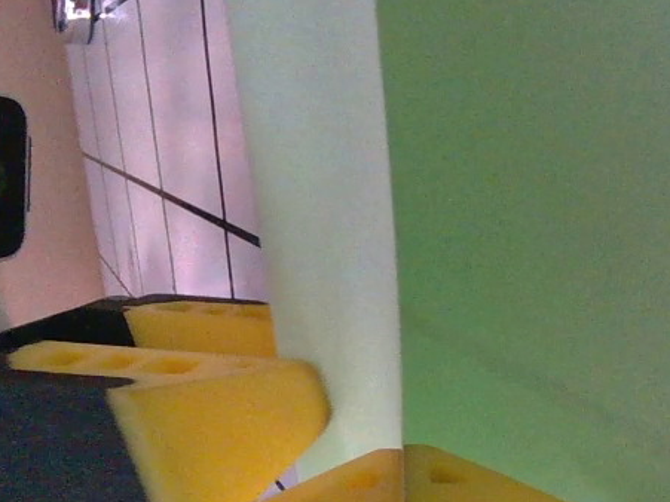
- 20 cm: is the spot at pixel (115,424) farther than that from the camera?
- no
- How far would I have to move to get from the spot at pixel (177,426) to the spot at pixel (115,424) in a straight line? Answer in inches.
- approximately 0.4 in
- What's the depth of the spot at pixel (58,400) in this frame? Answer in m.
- approximately 0.106 m
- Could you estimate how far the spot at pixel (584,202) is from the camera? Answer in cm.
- approximately 8.4 cm
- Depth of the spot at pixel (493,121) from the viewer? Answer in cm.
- approximately 9.7 cm
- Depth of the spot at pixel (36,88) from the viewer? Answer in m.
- approximately 0.601 m
